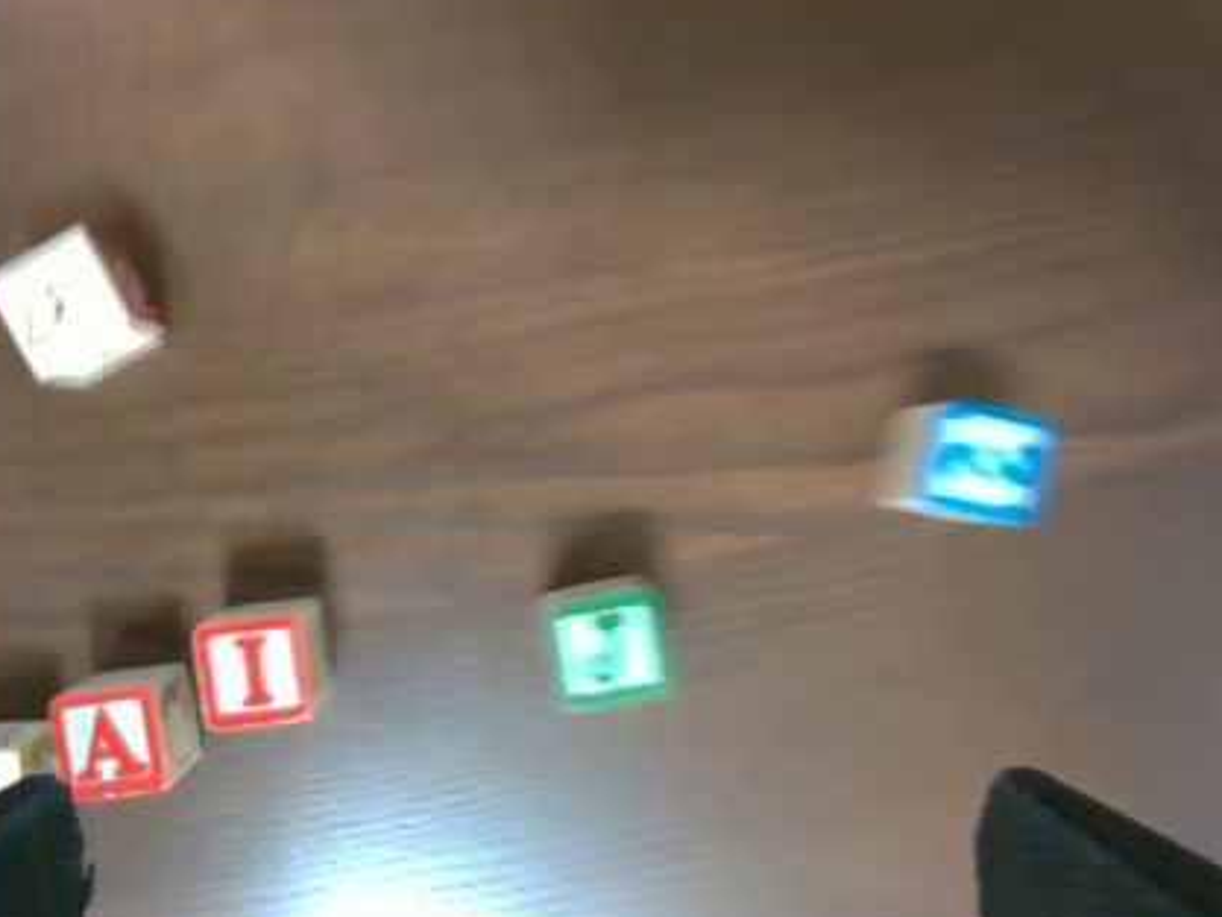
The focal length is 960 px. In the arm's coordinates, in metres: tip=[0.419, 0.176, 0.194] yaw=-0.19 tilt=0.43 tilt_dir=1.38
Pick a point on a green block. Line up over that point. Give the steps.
Green block: at (605, 622)
Spot straight below the gripper: (521, 614)
Gap right in the picture ≈ 0.023 m
Gap up in the picture ≈ 0.000 m
Picture right, in the arm's axes = (cos(yaw), sin(yaw)) = (cos(-0.19), sin(-0.19)) = (0.982, -0.189)
Picture up, in the arm's axes = (-sin(yaw), cos(yaw)) = (0.189, 0.982)
Move = gap right × picture right + gap up × picture up = 0.023 × (0.982, -0.189) + 0.000 × (0.189, 0.982) = (0.023, -0.004) m
Target = tip + move = (0.419, 0.176) + (0.023, -0.004) = (0.442, 0.172) m
Length of the move = √(0.023² + (-0.004)²) = 0.023 m
Lined up to begin with (within 0.02 m)? 0.023 ≥ 0.02, so no
